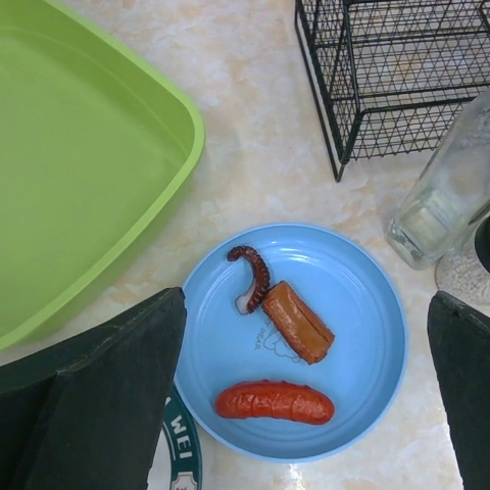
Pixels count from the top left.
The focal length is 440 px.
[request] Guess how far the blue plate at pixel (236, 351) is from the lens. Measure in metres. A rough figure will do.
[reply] Approx. 0.38 metres.
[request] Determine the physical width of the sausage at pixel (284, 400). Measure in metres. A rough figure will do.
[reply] Approx. 0.03 metres.
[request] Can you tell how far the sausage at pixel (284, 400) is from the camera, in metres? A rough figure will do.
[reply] Approx. 0.34 metres.
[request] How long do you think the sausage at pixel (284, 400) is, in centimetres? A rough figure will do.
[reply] Approx. 9 centimetres.
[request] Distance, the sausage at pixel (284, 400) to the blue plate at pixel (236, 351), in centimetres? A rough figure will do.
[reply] Approx. 6 centimetres.
